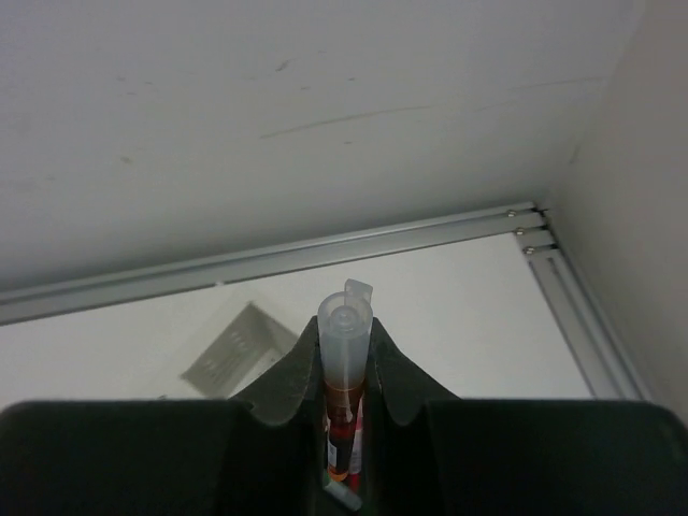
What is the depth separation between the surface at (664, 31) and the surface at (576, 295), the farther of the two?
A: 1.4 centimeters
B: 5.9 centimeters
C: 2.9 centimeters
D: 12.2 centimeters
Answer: D: 12.2 centimeters
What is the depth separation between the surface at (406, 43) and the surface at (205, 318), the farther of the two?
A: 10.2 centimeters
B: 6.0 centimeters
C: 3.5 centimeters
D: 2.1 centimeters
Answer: A: 10.2 centimeters
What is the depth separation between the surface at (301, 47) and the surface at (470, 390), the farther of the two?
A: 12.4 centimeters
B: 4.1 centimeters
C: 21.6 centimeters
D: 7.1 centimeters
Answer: D: 7.1 centimeters
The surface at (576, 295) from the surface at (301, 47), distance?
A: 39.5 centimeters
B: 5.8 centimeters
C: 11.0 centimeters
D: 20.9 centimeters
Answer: A: 39.5 centimeters
